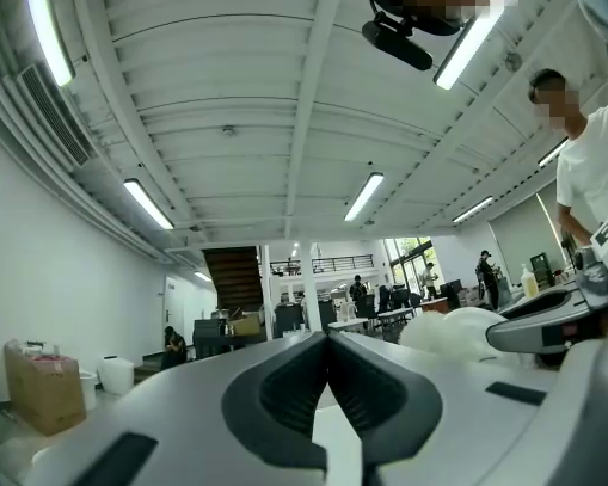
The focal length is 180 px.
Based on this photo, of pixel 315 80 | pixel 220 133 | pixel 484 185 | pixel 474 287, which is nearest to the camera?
pixel 315 80

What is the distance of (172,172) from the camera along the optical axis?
6.978 ft

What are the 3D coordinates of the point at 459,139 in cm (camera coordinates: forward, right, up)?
(165.2, 197.3, 136.4)

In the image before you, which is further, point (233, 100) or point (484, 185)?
point (484, 185)

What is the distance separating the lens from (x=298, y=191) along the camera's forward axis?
288.8 centimetres

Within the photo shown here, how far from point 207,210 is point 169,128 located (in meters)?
1.687

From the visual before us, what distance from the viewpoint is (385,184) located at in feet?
9.394

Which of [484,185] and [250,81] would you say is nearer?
[250,81]

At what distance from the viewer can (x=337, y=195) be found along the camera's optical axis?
307.2 cm

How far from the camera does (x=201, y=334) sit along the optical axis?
3221mm

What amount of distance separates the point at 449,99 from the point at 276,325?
4.501 meters

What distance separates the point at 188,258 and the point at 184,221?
1.935 metres

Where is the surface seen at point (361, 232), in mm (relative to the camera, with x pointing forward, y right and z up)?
(4387, 1434, 270)

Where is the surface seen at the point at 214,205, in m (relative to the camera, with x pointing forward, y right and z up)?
(2.990, -1.559, 0.633)

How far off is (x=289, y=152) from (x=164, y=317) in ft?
16.163

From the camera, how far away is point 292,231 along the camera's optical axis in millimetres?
4144

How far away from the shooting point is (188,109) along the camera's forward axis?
55.27 inches

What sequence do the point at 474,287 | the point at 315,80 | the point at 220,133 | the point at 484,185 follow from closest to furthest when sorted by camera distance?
the point at 315,80
the point at 220,133
the point at 484,185
the point at 474,287

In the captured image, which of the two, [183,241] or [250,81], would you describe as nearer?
[250,81]

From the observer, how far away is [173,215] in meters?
3.001

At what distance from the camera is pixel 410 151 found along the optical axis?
2134mm

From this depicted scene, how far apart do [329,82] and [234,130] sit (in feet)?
3.569

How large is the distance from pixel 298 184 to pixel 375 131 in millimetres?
1343
